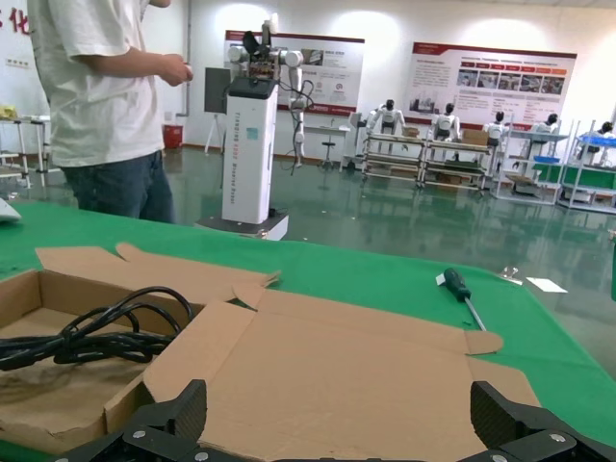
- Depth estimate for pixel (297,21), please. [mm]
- 6506 millimeters.
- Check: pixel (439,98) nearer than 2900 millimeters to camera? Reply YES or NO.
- NO.
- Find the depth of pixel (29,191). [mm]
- 4013 millimeters.
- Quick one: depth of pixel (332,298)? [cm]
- 60.0 centimeters.
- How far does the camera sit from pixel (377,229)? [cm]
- 386.4 centimeters.
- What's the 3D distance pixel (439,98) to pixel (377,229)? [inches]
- 149.8 inches.
